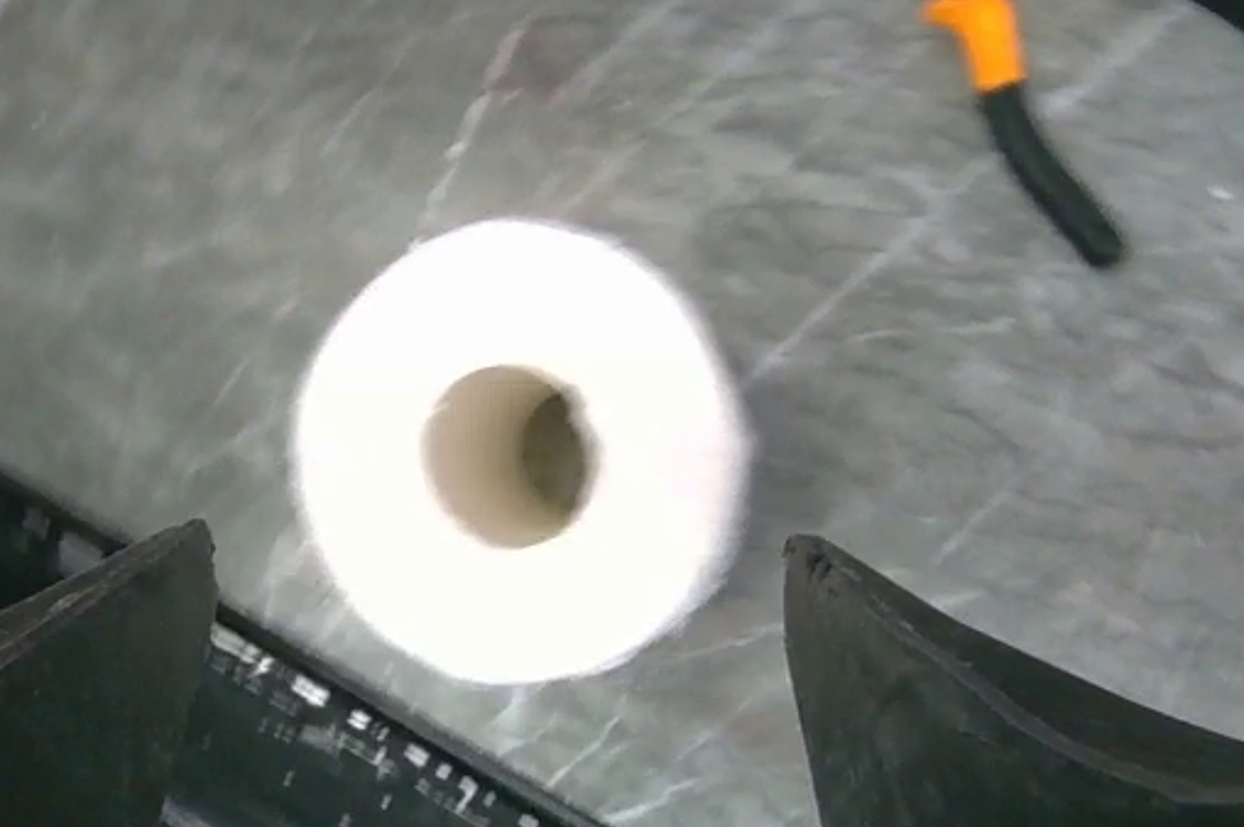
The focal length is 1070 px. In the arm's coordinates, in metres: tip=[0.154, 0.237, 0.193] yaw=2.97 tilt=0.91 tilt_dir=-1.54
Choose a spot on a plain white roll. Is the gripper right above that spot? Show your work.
Plain white roll: pixel (515, 583)
Going straight down, the gripper lands at: (605, 511)
Error right in the picture ≈ -0.019 m
Error up in the picture ≈ -0.017 m
Picture right, in the arm's axes = (cos(yaw), sin(yaw)) = (cos(2.97), sin(2.97)) = (-0.985, 0.171)
Picture up, in the arm's axes = (-sin(yaw), cos(yaw)) = (-0.171, -0.985)
Move = error right × picture right + error up × picture up = -0.019 × (-0.985, 0.171) + (-0.017) × (-0.171, -0.985) = (0.022, 0.013) m
Target = tip + move = (0.154, 0.237) + (0.022, 0.013) = (0.176, 0.250) m
Distance to move = √(0.022² + 0.013²) = 0.026 m
Lined up (within 0.02 m)? 0.026 ≥ 0.02, so no
